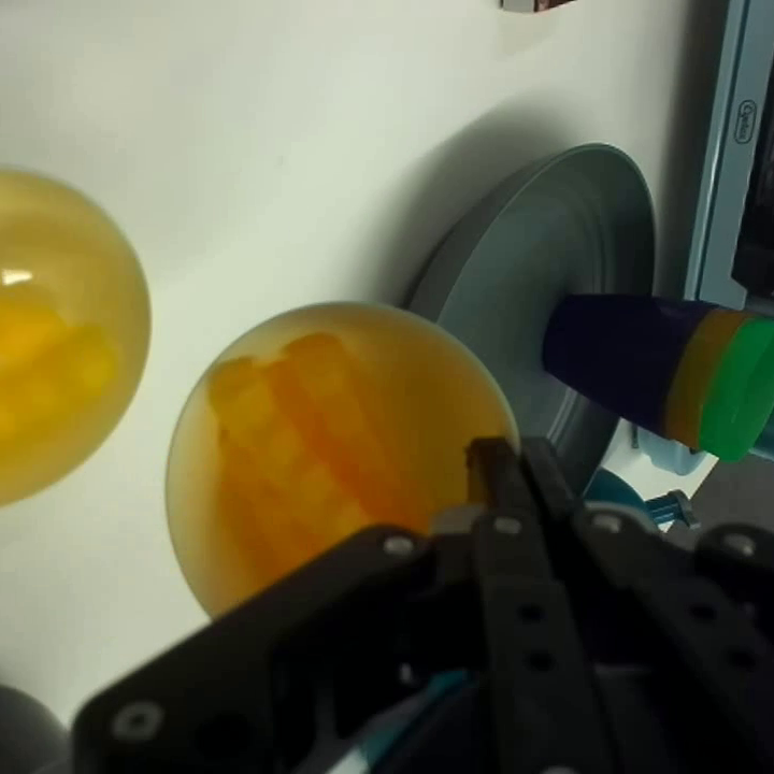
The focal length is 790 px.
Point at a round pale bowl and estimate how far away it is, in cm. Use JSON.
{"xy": [450, 392], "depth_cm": 16.6}
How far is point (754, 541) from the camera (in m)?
0.120
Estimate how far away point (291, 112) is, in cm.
27.6
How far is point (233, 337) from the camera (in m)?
0.291
